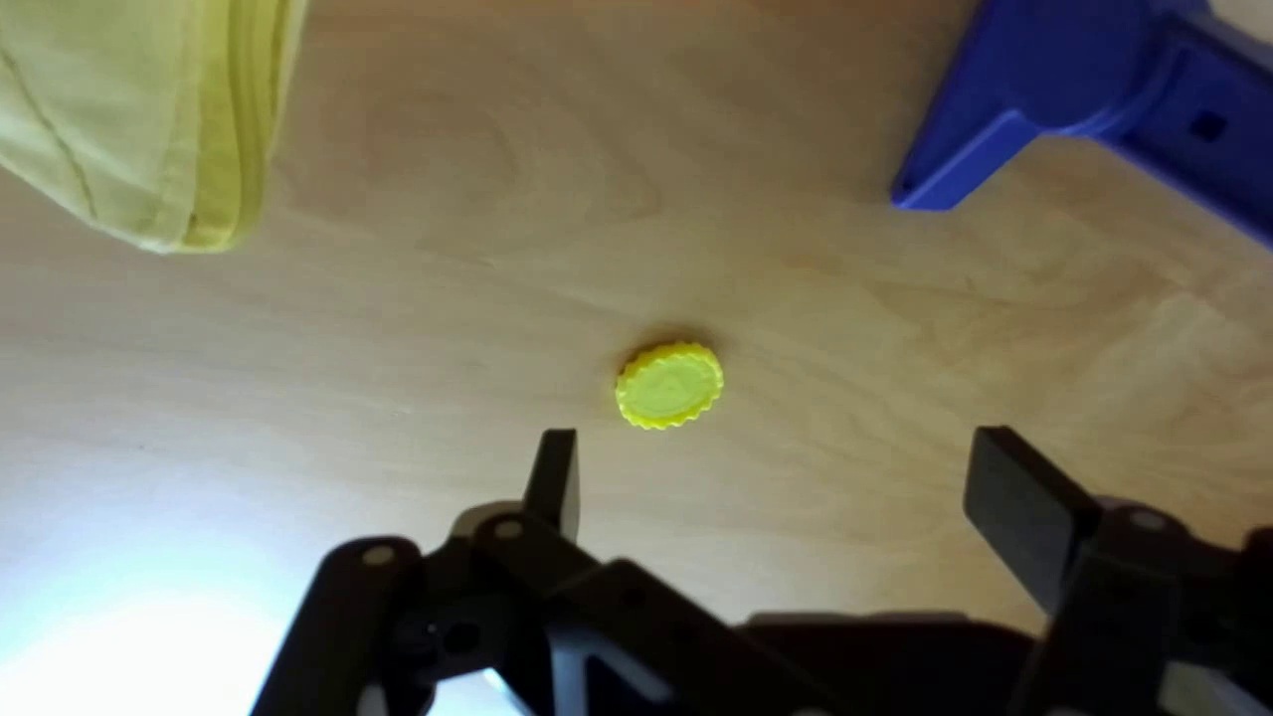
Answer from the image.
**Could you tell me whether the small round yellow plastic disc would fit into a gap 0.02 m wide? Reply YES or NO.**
NO

